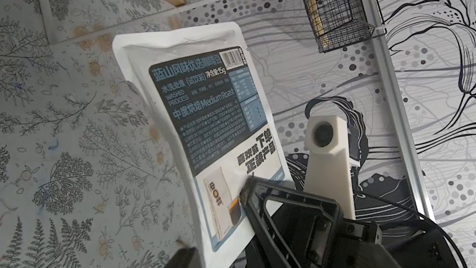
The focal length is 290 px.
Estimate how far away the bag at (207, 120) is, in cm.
17.1
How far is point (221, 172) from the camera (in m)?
0.168
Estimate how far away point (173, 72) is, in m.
0.163
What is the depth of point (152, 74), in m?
0.151
